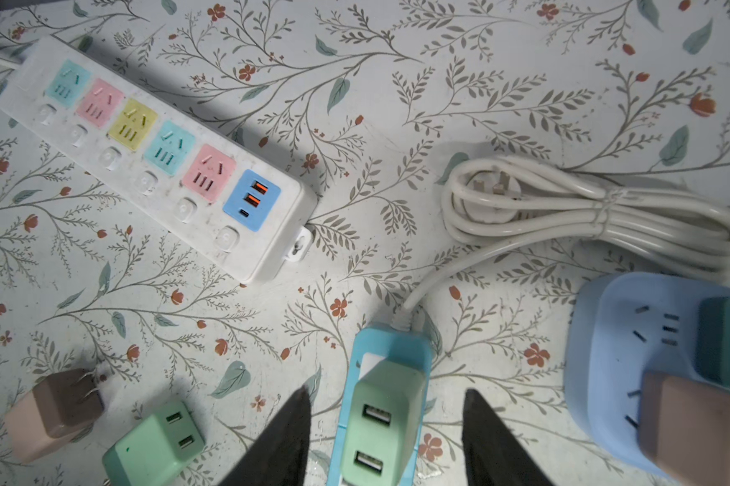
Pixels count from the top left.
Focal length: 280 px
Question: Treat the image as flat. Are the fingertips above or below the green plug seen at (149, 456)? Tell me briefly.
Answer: In the image, the fingertips are above the green plug seen at (149, 456).

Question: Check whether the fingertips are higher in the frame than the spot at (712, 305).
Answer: No.

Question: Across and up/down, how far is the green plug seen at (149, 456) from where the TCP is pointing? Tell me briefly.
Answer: About 15.4 cm to the left and 11.2 cm down.

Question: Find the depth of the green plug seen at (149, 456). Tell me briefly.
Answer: 18.4 cm.

